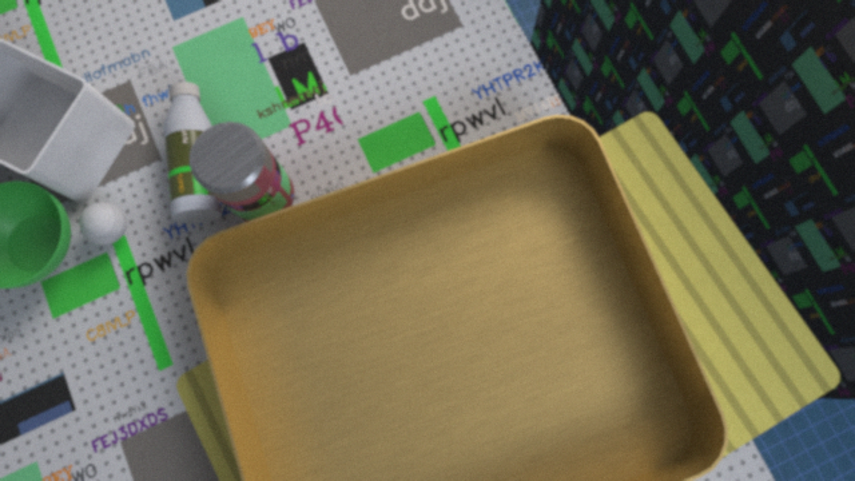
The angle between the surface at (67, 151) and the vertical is 0°.
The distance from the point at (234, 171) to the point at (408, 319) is 0.219 m.
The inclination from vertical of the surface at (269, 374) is 90°.
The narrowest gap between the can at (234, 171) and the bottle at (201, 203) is 0.007 m.
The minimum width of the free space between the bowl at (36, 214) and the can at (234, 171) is 0.151 m.
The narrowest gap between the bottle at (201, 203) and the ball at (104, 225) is 0.050 m.
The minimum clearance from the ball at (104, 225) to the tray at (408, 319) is 0.103 m.
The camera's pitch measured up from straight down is 13°.
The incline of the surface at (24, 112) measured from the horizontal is 0°.
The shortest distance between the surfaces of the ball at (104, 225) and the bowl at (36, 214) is 0.008 m.
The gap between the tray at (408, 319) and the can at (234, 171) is 0.015 m.
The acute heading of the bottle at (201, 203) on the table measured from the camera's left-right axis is 80°.
